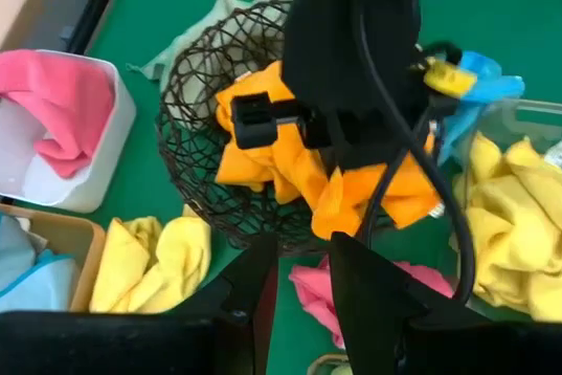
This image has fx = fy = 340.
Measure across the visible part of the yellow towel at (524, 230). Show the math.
Real size ≈ 20.2 cm
Endpoints: (524, 139), (524, 311)
Size in the image = 311 − 139 = 172 px
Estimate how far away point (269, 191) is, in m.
0.45
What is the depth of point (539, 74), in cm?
49.7
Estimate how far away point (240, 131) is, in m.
0.27
